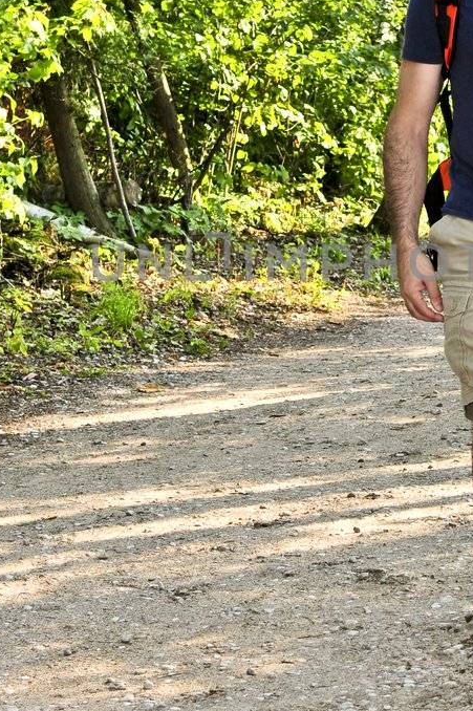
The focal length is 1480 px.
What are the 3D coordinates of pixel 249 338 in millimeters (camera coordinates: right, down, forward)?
(105, -145, 12191)

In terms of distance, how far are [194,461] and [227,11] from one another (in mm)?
8028

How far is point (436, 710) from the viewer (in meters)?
4.19

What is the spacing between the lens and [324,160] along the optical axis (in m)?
17.2

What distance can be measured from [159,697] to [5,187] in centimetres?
689

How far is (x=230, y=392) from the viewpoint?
997 cm

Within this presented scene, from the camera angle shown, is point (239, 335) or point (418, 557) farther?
point (239, 335)

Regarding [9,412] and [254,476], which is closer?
[254,476]

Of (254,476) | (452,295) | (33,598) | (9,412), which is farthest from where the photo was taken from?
(9,412)

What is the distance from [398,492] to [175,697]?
260 centimetres

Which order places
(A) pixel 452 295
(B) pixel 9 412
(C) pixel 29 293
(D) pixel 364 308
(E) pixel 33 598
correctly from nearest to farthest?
(A) pixel 452 295
(E) pixel 33 598
(B) pixel 9 412
(C) pixel 29 293
(D) pixel 364 308

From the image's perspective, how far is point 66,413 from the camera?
364 inches

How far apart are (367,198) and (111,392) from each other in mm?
8558

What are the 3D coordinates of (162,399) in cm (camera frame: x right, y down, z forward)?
(-48, 28, 977)

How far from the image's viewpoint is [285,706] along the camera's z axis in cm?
437

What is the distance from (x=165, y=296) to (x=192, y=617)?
24.7 ft

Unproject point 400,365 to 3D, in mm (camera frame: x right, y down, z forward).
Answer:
(1180, 71, 10671)

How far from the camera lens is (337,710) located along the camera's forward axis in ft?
14.1

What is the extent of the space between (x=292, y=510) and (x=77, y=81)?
8.84 metres

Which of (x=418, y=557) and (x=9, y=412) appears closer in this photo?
(x=418, y=557)

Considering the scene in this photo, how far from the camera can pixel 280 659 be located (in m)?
4.80

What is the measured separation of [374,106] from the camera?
644 inches

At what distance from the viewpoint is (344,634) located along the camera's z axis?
4978mm
